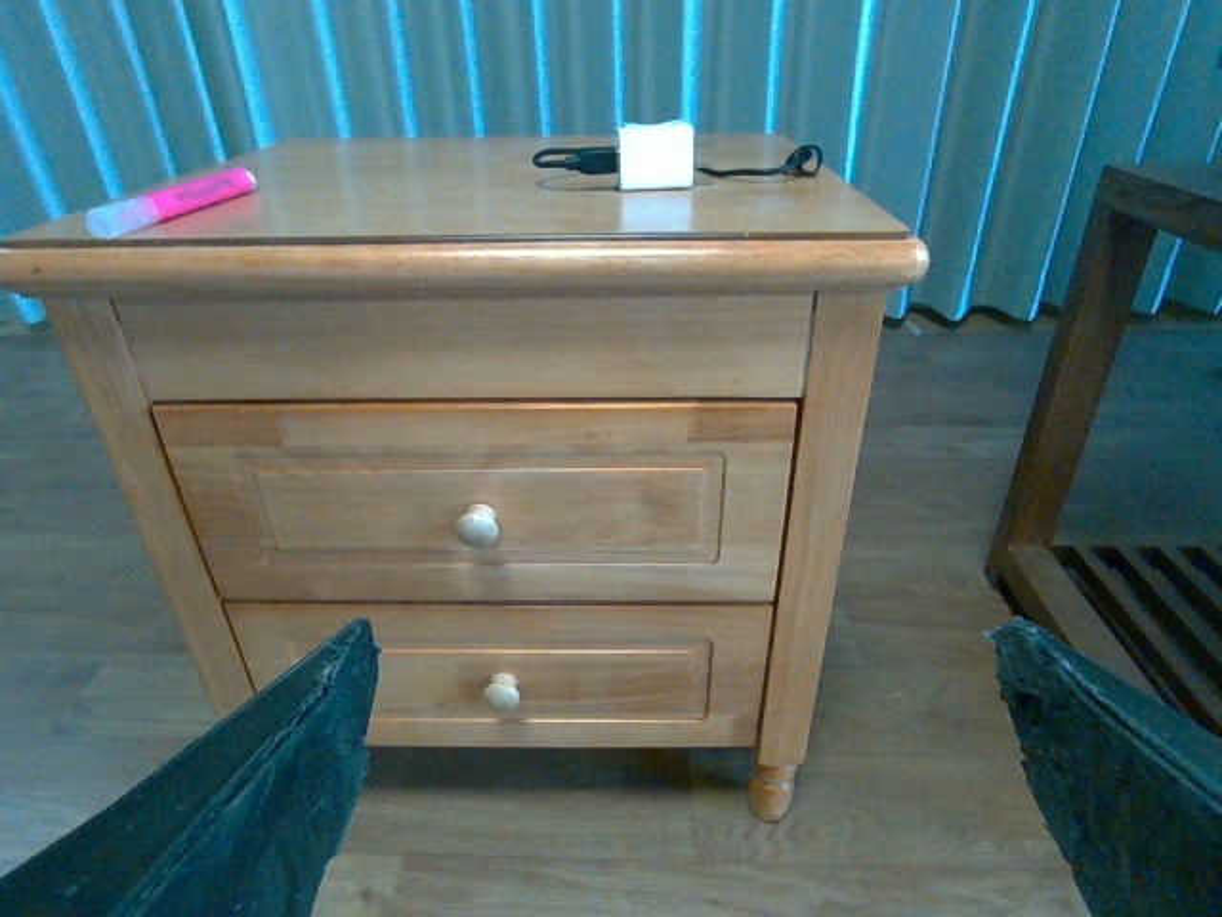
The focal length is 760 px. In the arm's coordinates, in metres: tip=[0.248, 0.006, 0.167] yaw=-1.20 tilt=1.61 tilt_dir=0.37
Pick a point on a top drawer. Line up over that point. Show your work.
Top drawer: at (478, 503)
Where the gripper would land: below the image
Gap right in the image ≈ -0.094 m
Gap up in the image ≈ 0.316 m
Image right, in the arm's axes = (cos(yaw), sin(yaw)) = (cos(-1.20), sin(-1.20)) = (0.362, -0.932)
Image up, in the arm's axes = (-sin(yaw), cos(yaw)) = (0.932, 0.362)
Move = gap right · image right + gap up · image up = -0.094 · (0.362, -0.932) + 0.316 · (0.932, 0.362) = (0.260, 0.202) m
Goal = tip + move = (0.248, 0.006) + (0.260, 0.202) = (0.508, 0.208) m
Length of the move = √(0.260² + 0.202²) = 0.329 m
Lined up before moving (within 0.02 m)? 0.329 ≥ 0.02, so no
